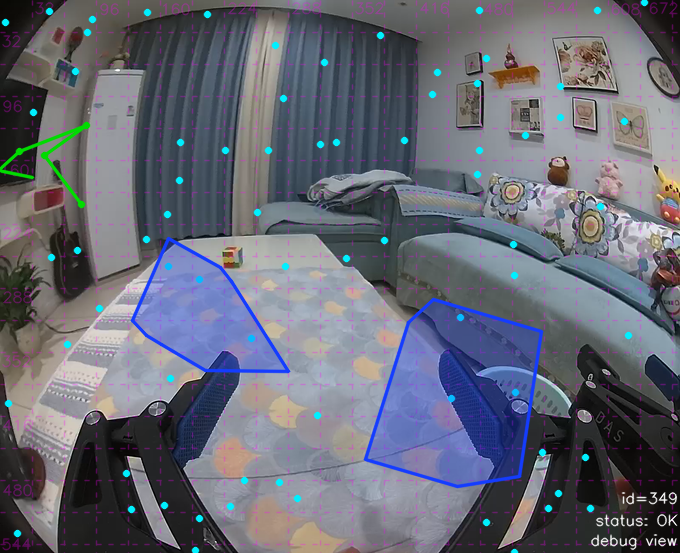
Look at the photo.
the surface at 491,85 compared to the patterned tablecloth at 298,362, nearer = the patterned tablecloth at 298,362
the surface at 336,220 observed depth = 5 ft
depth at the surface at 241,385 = 1 ft
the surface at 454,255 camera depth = 3 ft
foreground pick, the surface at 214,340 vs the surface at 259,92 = the surface at 214,340
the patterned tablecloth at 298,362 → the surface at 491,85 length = 8 ft
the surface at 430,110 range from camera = 7 ft
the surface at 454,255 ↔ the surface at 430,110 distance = 7 ft
